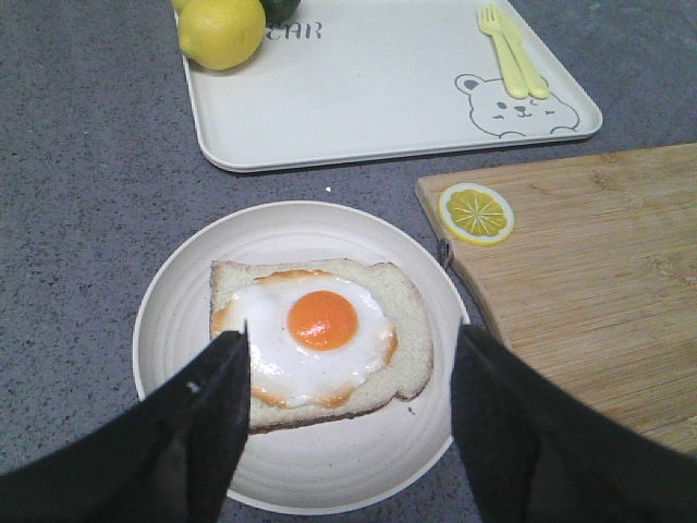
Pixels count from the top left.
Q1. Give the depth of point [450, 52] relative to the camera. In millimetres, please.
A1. 559 mm

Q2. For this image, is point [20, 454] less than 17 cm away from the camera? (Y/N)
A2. N

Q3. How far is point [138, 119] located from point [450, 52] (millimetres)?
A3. 318 mm

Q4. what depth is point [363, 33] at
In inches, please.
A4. 21.9 in

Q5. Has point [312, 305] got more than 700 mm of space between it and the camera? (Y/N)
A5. N

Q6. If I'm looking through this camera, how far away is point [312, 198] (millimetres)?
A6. 412 mm

